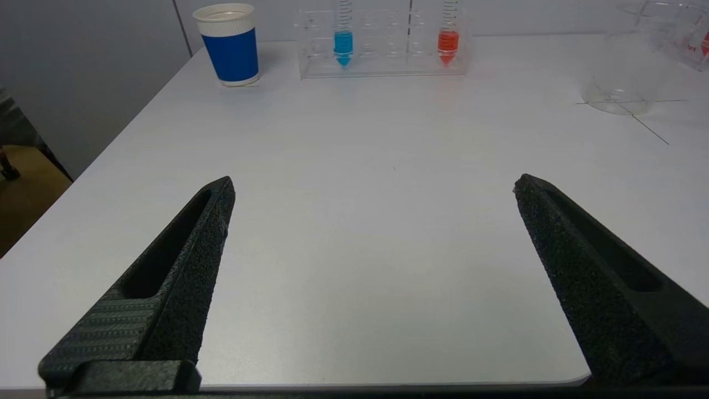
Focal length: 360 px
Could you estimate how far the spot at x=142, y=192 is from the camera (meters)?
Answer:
0.340 m
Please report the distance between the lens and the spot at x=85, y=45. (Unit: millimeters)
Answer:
686 mm
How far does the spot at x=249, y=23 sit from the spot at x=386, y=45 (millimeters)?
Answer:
198 mm
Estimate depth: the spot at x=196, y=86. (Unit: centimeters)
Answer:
50.9 cm
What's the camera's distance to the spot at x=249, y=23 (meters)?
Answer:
0.462 m
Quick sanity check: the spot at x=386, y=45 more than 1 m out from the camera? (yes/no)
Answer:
no
